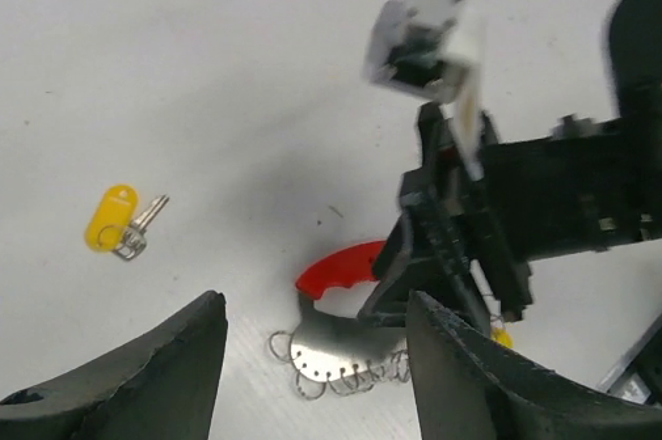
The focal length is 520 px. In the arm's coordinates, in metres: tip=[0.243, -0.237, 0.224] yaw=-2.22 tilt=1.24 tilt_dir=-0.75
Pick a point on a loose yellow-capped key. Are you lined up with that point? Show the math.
Loose yellow-capped key: pixel (112, 218)
Spot straight below the gripper: (226, 367)
Error right in the picture ≈ -0.083 m
Error up in the picture ≈ 0.093 m
Picture right, in the arm's axes = (cos(yaw), sin(yaw)) = (cos(-2.22), sin(-2.22)) = (-0.605, -0.797)
Picture up, in the arm's axes = (-sin(yaw), cos(yaw)) = (0.797, -0.605)
Move = error right × picture right + error up × picture up = -0.083 × (-0.605, -0.797) + 0.093 × (0.797, -0.605) = (0.124, 0.010) m
Goal = tip + move = (0.243, -0.237) + (0.124, 0.010) = (0.367, -0.227) m
Length of the move = √(0.124² + 0.010²) = 0.124 m
Lined up (within 0.02 m)? 0.124 ≥ 0.02, so no
